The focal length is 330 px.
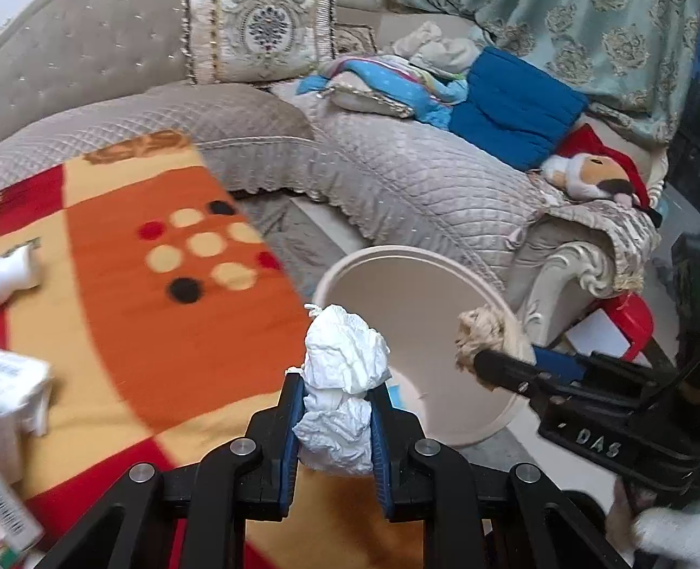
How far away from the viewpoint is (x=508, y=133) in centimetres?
92.3

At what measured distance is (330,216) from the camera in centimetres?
120.5

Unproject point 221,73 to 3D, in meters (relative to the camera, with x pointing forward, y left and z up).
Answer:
(1.134, 0.526, 0.904)

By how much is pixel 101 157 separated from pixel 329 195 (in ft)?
2.772

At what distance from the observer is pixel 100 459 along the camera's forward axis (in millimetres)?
138

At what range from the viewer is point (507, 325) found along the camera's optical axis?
178mm

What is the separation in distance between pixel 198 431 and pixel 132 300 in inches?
4.93

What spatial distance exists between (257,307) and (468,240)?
1.943ft

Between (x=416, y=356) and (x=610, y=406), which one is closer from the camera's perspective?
(x=610, y=406)

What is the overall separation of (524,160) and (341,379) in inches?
40.49

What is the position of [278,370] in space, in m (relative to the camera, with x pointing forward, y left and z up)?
(0.211, 0.047, -0.056)

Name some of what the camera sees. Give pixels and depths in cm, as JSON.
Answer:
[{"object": "beige trash bin", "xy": [447, 298], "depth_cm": 47.1}, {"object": "grey quilted sofa", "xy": [392, 168], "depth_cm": 88.3}, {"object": "beige tissue", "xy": [479, 331], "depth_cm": 17.5}, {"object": "blue pillow", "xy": [517, 108], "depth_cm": 90.3}, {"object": "orange patterned blanket", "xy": [132, 287], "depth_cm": 23.4}, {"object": "plush toy", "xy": [593, 173], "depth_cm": 75.1}]

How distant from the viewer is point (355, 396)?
0.109 m

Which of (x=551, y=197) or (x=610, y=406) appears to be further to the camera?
(x=551, y=197)

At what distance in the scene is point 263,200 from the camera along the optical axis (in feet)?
4.007

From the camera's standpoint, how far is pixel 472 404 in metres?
0.445

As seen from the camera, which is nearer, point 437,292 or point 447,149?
point 437,292

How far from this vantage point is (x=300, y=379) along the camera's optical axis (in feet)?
0.368
